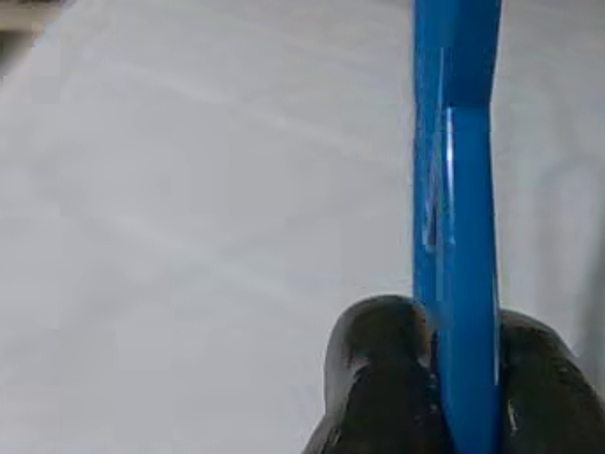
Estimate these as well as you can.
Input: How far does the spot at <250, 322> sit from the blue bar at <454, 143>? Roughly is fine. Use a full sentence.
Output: A string stretched from the blue bar at <454, 143> to the spot at <250, 322> would measure 13 cm.
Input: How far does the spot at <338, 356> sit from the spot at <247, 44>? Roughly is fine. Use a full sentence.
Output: A string stretched from the spot at <247, 44> to the spot at <338, 356> would measure 36 cm.
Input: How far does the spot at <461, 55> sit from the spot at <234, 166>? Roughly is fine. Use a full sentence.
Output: A string stretched from the spot at <234, 166> to the spot at <461, 55> would measure 21 cm.
